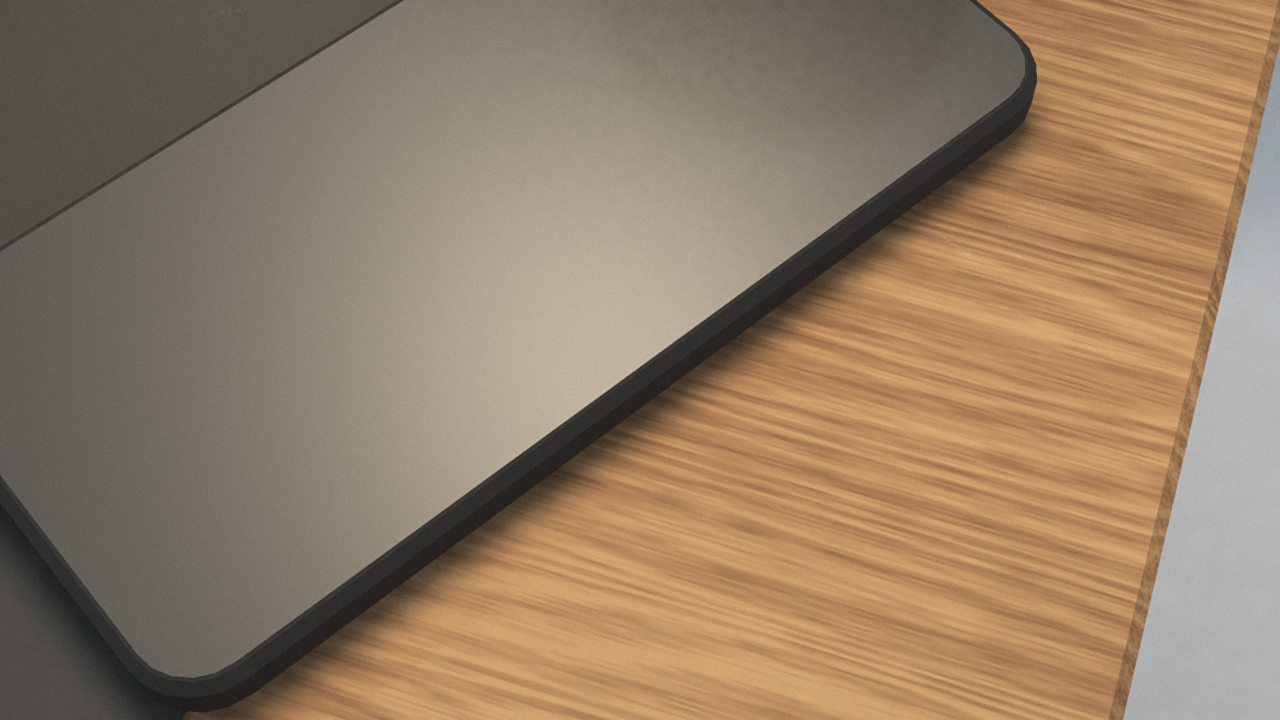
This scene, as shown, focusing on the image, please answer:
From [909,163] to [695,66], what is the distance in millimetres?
35

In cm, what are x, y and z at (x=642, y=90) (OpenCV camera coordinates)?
(0.0, -3.9, 29.6)

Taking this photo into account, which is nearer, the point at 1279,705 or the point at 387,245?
the point at 387,245

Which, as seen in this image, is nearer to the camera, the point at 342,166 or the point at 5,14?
the point at 342,166

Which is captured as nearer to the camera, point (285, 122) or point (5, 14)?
point (285, 122)

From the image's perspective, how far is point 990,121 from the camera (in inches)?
11.58

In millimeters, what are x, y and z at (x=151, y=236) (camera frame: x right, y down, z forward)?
(-69, -17, 284)

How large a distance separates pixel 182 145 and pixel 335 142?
0.87 inches

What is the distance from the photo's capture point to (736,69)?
298 millimetres

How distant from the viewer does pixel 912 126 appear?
0.29 m

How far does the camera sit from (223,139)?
292 millimetres

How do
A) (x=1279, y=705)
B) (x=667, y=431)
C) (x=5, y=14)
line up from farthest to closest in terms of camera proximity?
(x=1279, y=705), (x=5, y=14), (x=667, y=431)

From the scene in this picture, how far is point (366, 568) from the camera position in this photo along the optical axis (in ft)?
0.85

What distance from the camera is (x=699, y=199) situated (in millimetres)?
287

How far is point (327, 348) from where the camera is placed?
275mm

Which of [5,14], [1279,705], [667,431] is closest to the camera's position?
[667,431]

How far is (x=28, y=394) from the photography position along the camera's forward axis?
0.27 meters

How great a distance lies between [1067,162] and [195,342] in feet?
0.42

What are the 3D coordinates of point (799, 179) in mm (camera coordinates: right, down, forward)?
(23, -26, 288)

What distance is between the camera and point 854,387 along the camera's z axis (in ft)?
0.92

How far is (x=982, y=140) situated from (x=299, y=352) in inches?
4.05

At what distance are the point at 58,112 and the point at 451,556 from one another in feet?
0.32

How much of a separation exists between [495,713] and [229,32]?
12.0 centimetres
